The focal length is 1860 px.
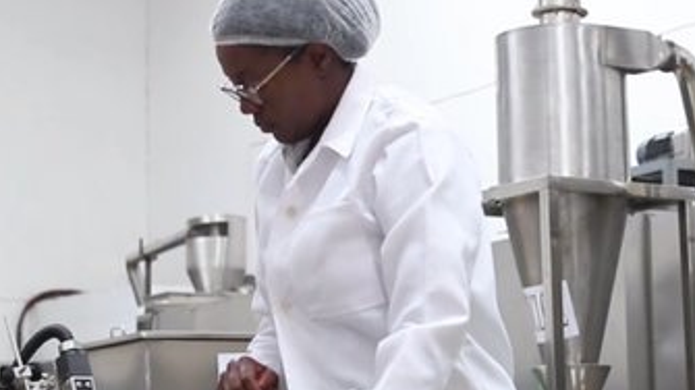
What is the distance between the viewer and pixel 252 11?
2.38m

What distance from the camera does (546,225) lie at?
12.2 ft

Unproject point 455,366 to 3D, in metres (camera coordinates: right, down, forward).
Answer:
(0.13, 0.21, 2.24)

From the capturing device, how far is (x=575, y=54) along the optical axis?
3858 mm

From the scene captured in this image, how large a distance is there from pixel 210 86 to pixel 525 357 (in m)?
4.43

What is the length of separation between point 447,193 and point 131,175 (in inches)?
278

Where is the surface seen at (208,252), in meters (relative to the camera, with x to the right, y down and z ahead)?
(-0.50, 0.21, 6.77)

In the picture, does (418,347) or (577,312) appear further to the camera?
(577,312)

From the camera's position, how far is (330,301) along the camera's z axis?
2345 millimetres

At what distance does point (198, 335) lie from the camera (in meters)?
4.49

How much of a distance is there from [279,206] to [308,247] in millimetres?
100

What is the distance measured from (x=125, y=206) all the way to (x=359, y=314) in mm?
6950

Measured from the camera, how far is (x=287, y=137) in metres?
2.43

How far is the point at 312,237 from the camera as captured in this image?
2338mm

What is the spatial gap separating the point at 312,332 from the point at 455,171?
283 mm

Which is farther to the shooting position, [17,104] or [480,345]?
[17,104]

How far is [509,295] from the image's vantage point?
4489mm

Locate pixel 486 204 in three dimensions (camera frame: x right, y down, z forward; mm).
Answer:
(291, 19, 3894)

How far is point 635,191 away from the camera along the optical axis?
12.7 ft

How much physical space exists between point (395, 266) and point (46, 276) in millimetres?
6733

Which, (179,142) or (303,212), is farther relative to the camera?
(179,142)

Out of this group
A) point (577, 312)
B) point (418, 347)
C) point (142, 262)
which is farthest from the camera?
point (142, 262)

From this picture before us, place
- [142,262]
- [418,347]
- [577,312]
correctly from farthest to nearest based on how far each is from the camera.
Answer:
[142,262] > [577,312] > [418,347]
